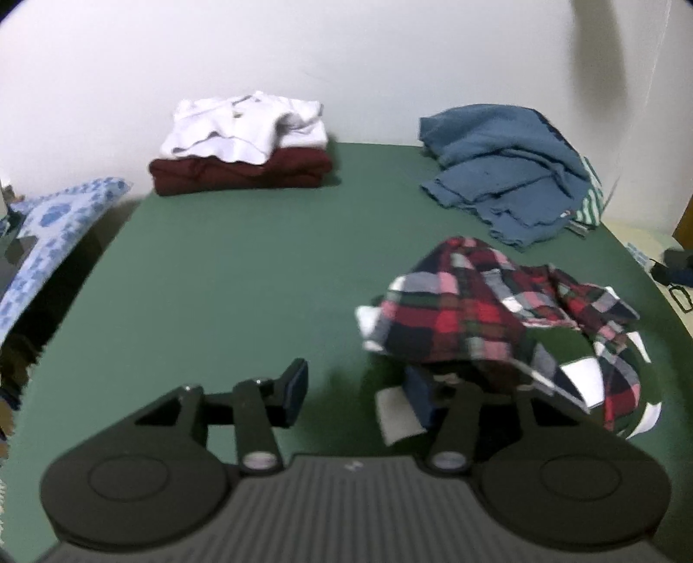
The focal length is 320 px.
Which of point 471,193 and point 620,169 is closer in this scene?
point 471,193

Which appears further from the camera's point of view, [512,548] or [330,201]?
[330,201]

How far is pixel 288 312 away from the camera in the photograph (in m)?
0.26

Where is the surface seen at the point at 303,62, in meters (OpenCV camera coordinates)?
(-0.090, -0.395, 0.450)

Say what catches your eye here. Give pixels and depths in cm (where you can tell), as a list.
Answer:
- green table (217, 282): 27.6 cm
- folded white shirt (247, 126): 36.5 cm
- blue-patterned cloth (56, 225)

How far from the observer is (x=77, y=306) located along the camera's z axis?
232 millimetres

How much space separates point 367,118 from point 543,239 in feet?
1.24

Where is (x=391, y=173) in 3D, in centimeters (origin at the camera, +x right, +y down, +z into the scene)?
(5.6, -18.4, 47.5)

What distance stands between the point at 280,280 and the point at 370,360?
111 mm

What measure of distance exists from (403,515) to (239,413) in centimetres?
5.6

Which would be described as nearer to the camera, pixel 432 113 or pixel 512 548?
pixel 512 548

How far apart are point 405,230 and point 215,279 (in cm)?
21.0

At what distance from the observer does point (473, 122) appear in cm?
46.1

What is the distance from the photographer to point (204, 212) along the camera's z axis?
356 millimetres

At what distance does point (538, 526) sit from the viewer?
0.123 ft

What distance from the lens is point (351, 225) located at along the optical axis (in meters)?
0.36

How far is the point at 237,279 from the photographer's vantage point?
28.1 centimetres

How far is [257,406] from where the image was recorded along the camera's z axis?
0.286ft
